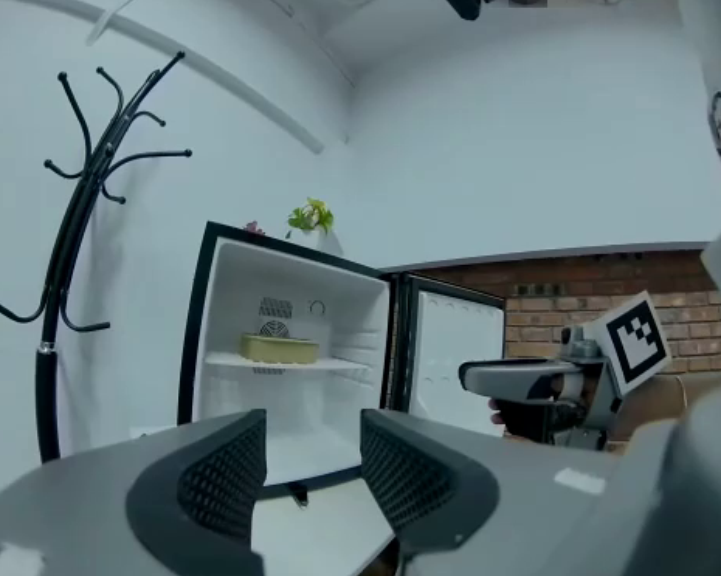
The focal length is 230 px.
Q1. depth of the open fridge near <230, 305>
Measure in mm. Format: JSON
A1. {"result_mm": 492}

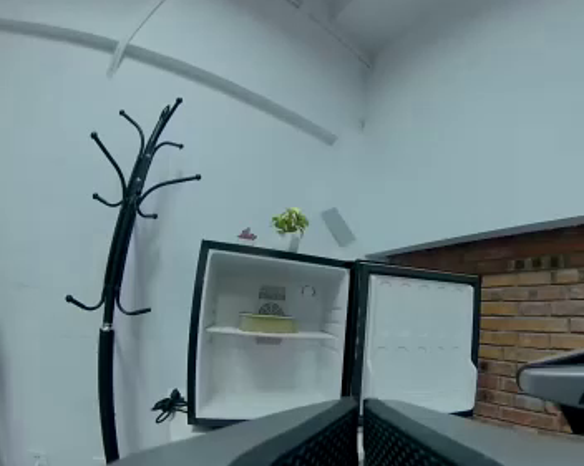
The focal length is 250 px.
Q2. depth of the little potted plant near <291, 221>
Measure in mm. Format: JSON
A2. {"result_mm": 777}

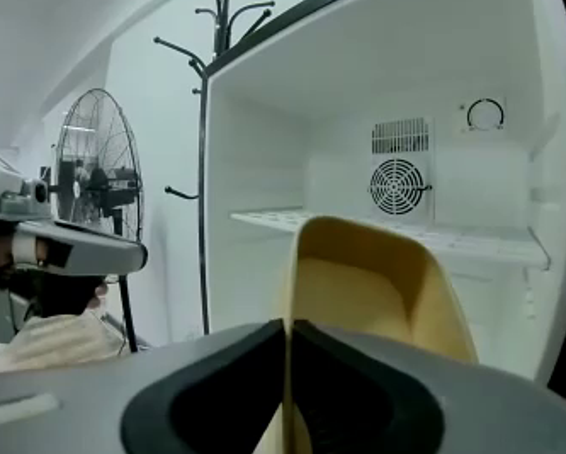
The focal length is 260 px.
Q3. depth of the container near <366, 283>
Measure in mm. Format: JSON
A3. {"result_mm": 169}

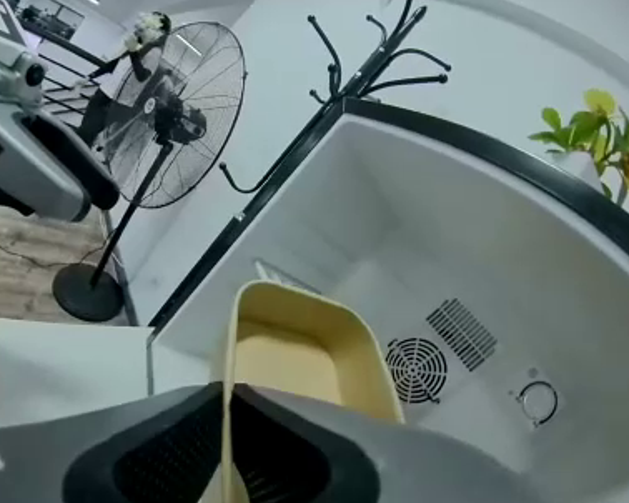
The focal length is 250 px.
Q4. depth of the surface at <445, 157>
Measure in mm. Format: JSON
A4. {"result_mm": 186}

